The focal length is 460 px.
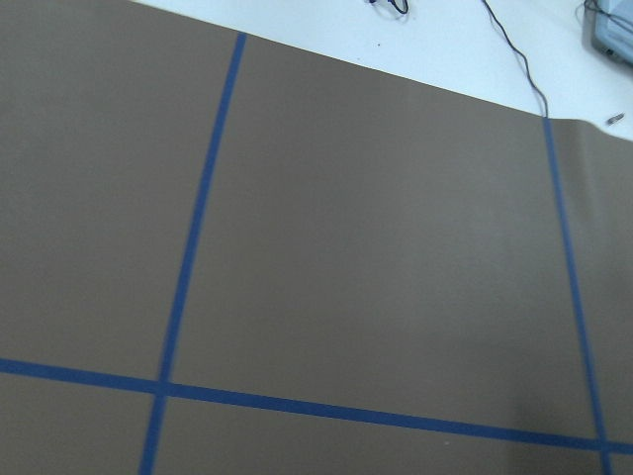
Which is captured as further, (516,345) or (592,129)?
(592,129)

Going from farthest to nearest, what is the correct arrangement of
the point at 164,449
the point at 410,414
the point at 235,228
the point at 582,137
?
the point at 582,137 > the point at 235,228 > the point at 410,414 > the point at 164,449

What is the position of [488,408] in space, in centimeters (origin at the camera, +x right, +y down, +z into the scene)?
(15.6, 15.3, 41.8)

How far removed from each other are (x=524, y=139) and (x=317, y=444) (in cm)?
43.6

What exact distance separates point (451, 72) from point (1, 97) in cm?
61.9

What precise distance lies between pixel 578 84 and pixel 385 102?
1.573ft

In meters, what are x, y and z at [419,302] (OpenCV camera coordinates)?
(0.100, 0.060, 0.446)

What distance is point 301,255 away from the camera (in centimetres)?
43.7

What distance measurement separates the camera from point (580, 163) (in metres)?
0.575

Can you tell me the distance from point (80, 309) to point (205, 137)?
0.658 feet

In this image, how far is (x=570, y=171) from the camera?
1.855 ft

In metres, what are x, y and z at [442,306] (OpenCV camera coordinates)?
(0.123, 0.064, 0.449)

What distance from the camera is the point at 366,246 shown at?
0.457m

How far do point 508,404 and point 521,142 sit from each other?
12.40 inches

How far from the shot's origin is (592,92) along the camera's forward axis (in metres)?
0.811

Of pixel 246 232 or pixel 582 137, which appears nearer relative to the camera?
pixel 246 232

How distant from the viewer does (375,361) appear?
41.2 centimetres

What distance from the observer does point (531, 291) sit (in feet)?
1.576

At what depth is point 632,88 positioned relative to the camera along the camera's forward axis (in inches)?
33.21

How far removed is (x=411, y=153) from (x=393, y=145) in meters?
0.023

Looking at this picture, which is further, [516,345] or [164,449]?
[516,345]

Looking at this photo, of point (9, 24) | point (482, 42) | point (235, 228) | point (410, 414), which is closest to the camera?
point (410, 414)

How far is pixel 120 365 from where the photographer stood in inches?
14.34
